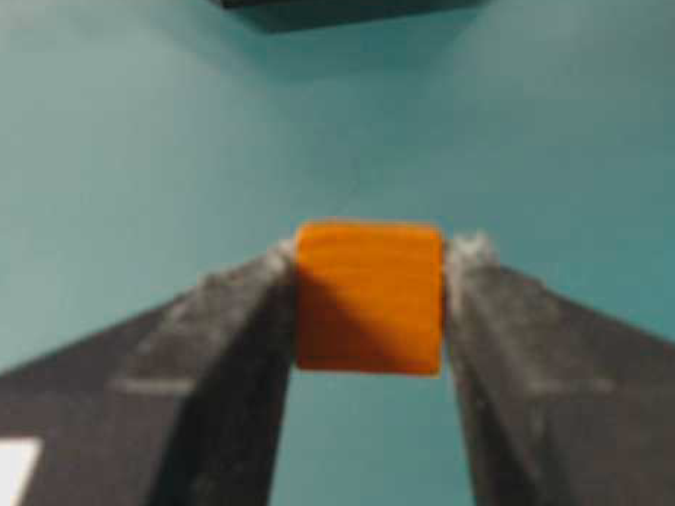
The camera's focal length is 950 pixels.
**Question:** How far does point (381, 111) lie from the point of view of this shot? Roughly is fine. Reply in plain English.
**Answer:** I'd estimate 33 centimetres.

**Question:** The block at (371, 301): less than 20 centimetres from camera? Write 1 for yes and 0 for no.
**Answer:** 1

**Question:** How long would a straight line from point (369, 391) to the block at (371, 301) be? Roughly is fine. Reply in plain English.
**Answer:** They're about 14 centimetres apart.

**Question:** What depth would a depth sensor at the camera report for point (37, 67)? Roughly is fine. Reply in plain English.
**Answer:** About 36 centimetres.

